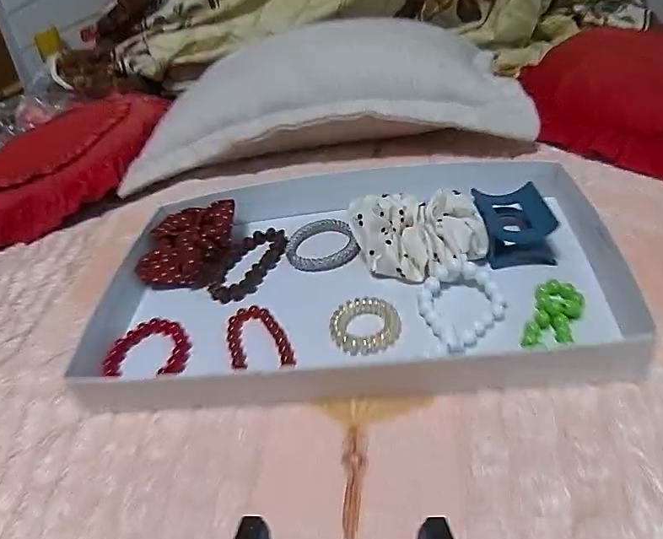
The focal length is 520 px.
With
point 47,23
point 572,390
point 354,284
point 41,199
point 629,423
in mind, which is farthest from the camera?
point 47,23

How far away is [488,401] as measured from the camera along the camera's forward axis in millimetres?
250

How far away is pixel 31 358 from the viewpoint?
13.98 inches

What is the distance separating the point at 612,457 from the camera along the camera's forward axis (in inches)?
8.20

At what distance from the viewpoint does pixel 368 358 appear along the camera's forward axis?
28.7cm

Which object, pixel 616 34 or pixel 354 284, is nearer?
pixel 354 284

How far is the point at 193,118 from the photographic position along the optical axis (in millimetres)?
525

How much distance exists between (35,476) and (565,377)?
1.018 feet

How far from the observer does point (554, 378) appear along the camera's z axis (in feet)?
0.819

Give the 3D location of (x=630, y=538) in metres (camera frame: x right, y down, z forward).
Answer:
(0.130, 0.107, 0.174)

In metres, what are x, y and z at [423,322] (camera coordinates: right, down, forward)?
(0.054, 0.031, 0.305)

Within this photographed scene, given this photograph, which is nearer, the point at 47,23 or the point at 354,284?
the point at 354,284

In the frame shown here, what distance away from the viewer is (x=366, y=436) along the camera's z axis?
0.804 ft

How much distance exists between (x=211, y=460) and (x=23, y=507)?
4.90 inches

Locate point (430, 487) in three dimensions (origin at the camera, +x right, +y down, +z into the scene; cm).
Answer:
(4.5, 9.6, 21.5)

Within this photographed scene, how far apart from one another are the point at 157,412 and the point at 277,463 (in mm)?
88

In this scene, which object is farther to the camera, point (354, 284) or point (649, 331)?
point (354, 284)

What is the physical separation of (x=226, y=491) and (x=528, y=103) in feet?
1.372

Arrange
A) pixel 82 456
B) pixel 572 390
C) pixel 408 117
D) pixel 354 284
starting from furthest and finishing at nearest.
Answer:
pixel 408 117
pixel 354 284
pixel 82 456
pixel 572 390

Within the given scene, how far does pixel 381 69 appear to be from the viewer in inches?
18.77

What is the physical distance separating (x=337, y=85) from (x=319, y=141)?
61 millimetres

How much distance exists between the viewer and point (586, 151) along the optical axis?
1.495ft

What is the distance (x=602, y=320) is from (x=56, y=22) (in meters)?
1.382
